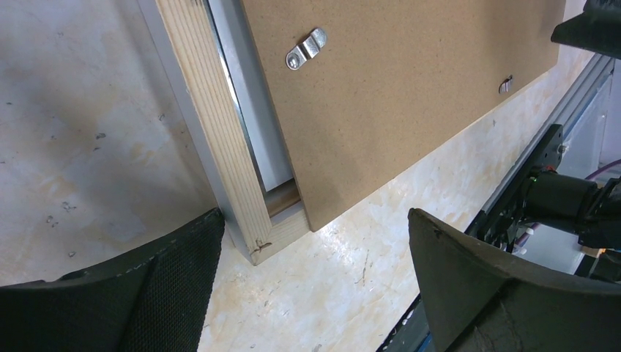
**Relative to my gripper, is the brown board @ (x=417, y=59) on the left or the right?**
right

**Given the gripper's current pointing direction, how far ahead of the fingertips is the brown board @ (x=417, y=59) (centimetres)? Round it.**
8 cm

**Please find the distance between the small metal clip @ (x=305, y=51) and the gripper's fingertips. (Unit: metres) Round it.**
0.07 m

